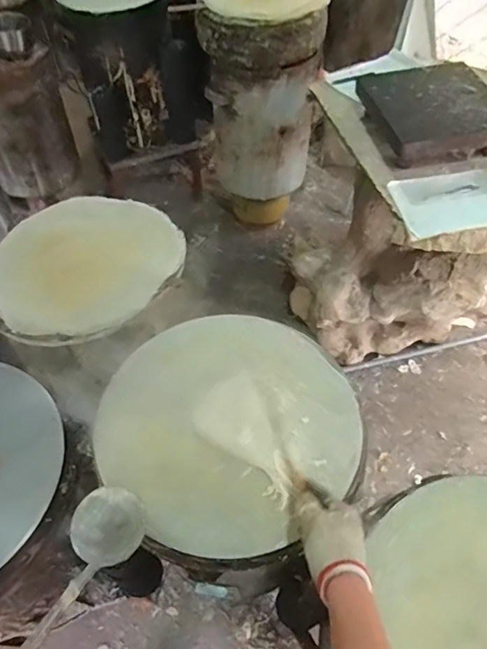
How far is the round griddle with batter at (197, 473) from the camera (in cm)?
70.9
